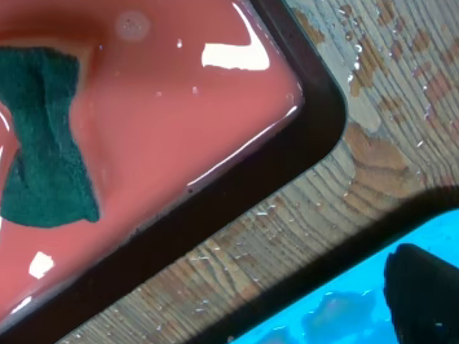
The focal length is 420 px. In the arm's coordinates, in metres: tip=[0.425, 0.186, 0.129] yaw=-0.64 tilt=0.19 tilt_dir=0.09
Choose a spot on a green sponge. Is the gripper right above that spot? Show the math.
Green sponge: at (29, 74)
Where the gripper would land: (147, 98)
Error right in the picture: about -0.051 m
Error up in the picture: about 0.020 m
Picture right, in the arm's axes = (cos(yaw), sin(yaw)) = (cos(-0.64), sin(-0.64)) = (0.802, -0.597)
Picture up, in the arm's axes = (-sin(yaw), cos(yaw)) = (0.597, 0.802)
Move = error right * picture right + error up * picture up = -0.051 * (0.802, -0.597) + 0.020 * (0.597, 0.802) = (-0.029, 0.046) m
Target = tip + move = (0.425, 0.186) + (-0.029, 0.046) = (0.396, 0.232) m
Distance to move = sqrt((-0.029)^2 + 0.046^2) = 0.054 m
Lined up (within 0.02 m)? 0.054 >= 0.02, so no
